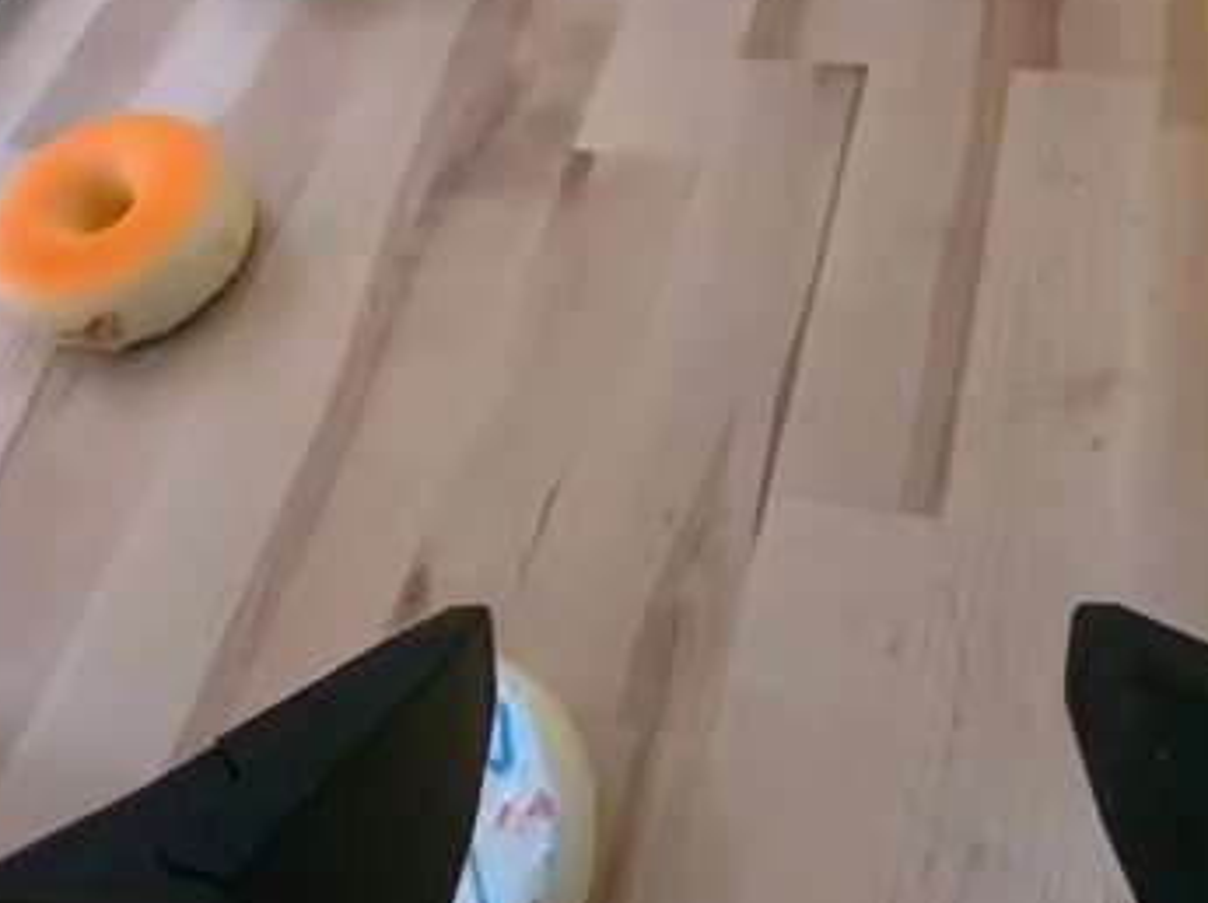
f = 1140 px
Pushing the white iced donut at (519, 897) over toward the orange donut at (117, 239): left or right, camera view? left
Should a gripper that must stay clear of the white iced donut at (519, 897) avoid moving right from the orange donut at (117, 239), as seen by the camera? yes
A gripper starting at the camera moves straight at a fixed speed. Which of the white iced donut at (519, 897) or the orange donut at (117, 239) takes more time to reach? the orange donut
